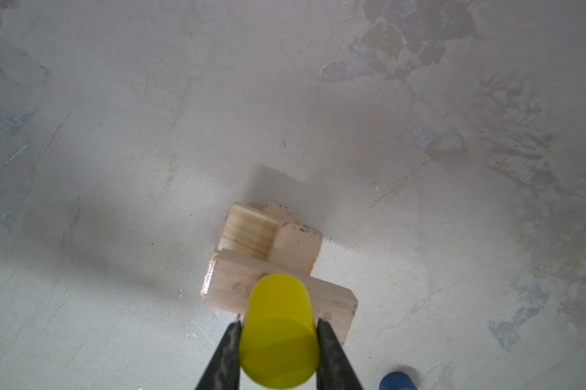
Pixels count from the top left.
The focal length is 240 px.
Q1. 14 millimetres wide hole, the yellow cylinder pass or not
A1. no

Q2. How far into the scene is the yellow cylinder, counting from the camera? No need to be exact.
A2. Somewhere near 85 millimetres.

